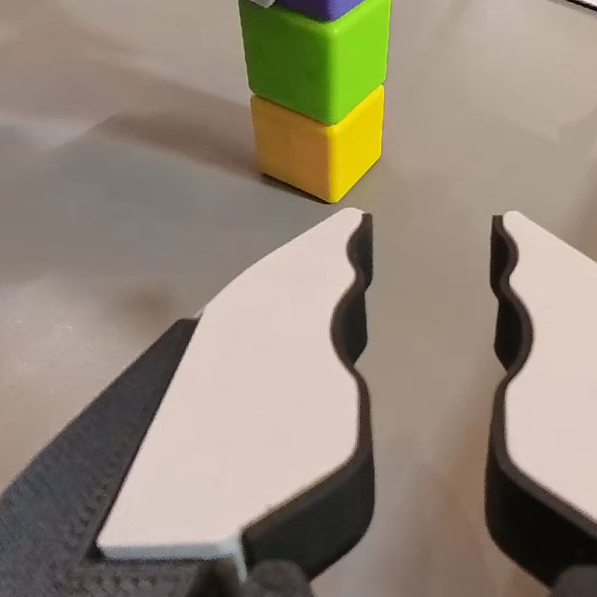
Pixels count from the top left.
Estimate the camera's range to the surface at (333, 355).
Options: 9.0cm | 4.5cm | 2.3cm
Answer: 9.0cm
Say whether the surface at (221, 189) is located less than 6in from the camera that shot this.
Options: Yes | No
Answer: No
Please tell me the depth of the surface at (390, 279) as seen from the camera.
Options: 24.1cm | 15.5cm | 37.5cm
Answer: 24.1cm
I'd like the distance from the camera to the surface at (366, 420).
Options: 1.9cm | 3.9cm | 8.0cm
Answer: 8.0cm
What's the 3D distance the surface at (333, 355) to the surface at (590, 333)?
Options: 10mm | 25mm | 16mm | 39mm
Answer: 39mm
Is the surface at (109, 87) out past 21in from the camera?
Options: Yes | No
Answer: No
